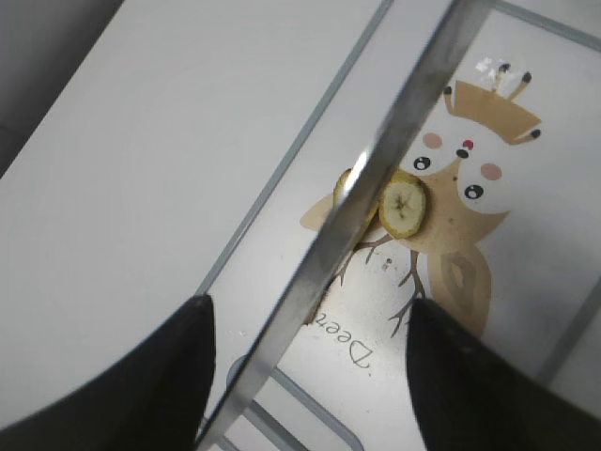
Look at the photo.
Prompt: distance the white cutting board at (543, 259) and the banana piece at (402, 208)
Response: approx. 3.6 in

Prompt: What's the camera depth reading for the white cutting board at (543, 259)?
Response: approx. 11.4 in

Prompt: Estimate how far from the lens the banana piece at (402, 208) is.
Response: approx. 11.5 in

